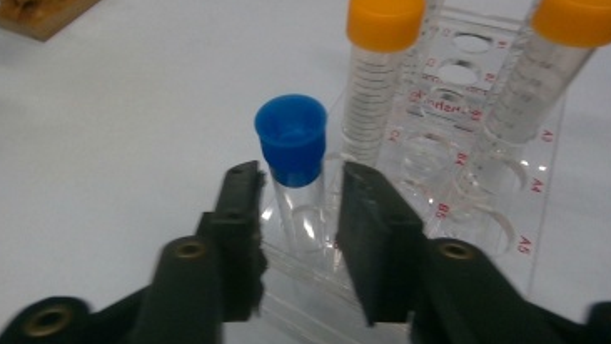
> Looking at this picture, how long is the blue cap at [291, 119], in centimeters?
2.1 centimeters
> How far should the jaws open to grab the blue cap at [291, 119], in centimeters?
1.4 centimeters
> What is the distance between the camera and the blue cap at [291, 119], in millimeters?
83 millimeters
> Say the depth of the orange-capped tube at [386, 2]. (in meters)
0.099 meters
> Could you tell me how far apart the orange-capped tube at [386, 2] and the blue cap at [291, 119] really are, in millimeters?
47 millimeters
